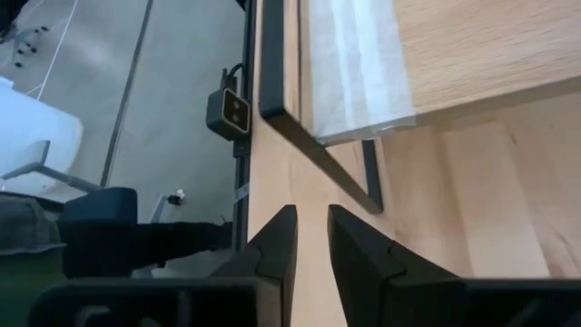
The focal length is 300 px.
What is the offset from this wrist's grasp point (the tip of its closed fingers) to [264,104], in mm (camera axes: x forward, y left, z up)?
(-9, 19, 39)

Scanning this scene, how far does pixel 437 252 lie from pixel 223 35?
214.0 cm

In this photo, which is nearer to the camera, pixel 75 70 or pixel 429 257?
pixel 429 257

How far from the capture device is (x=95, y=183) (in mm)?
2147

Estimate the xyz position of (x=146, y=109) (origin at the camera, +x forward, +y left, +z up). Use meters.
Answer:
(2.181, 1.058, 0.419)

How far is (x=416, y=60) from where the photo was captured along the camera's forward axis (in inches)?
4.63

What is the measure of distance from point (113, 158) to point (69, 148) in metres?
0.59

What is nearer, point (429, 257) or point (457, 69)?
point (457, 69)

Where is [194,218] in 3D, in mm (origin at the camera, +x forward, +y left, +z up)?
(1558, 497, -282)

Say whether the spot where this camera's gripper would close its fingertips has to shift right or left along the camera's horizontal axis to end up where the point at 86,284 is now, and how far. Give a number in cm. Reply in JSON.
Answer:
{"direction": "left", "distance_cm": 3.4}

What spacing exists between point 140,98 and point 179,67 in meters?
0.42

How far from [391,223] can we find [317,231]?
0.227ft

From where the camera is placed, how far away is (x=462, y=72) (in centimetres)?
10.7

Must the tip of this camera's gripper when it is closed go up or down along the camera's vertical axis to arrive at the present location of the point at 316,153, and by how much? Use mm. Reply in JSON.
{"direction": "up", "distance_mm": 24}

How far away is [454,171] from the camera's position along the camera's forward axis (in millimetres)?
243

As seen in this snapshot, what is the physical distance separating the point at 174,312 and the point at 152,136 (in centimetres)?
219.6

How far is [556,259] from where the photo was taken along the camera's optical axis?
195 millimetres

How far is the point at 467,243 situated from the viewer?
0.726 feet

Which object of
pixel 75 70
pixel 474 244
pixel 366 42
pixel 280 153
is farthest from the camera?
pixel 75 70

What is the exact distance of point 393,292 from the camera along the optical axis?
57mm

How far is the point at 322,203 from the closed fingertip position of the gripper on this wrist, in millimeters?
181

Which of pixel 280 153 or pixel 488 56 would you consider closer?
pixel 488 56

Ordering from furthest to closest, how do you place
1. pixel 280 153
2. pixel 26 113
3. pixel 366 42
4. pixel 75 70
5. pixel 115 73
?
pixel 75 70
pixel 115 73
pixel 26 113
pixel 280 153
pixel 366 42

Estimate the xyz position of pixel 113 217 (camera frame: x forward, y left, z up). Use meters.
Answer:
(1.081, 0.647, -0.194)

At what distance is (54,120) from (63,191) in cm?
123.2

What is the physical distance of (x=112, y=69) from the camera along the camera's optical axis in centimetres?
270.0

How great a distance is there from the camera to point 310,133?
0.12 m
